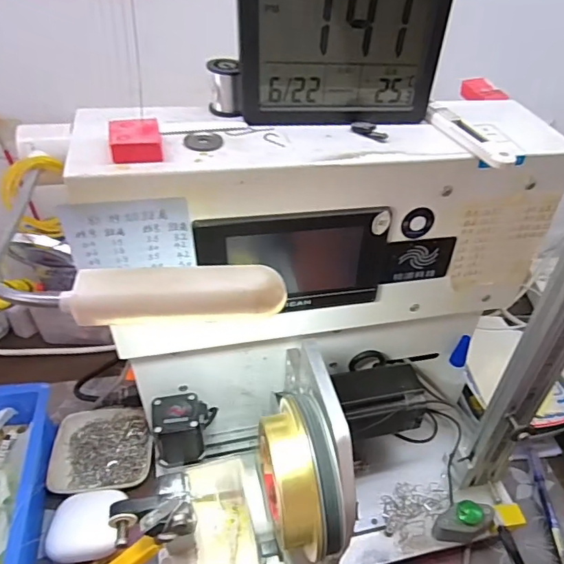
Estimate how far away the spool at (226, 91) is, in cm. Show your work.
Edges: (222, 57), (226, 117)
Physical span: about 4.2 cm
Span in pixels = sqrt((226 - 222)^2 + (117 - 57)^2) = 60 px
Focal length: about 500 px
Depth = focal length * physical span / span in pixels = 500 * 4.2 / 60 = 35.0 cm
